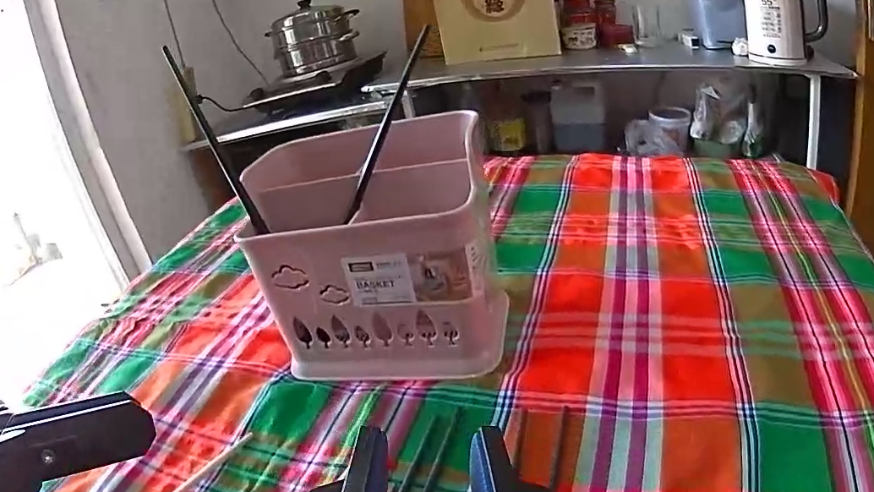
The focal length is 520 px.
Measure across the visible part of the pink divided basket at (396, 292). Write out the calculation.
Physical size ≈ 17.0 cm
Edge pixels: (351, 130), (388, 380)
Apparent size = √((388 - 351)² + (380 - 130)²) = 253 px
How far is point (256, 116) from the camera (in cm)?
140.9
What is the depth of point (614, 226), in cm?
43.2
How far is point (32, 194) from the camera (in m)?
2.754
